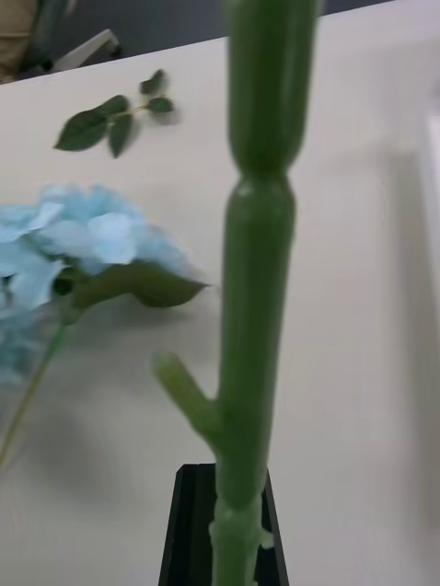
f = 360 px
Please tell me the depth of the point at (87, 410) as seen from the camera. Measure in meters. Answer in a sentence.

The camera sees the point at (87, 410) at a depth of 0.302 m.

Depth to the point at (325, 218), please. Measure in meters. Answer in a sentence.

From the viewpoint of this photo, the point at (325, 218) is 0.306 m away.

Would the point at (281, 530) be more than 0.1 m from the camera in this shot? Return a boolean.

True

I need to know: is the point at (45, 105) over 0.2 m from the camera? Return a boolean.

True

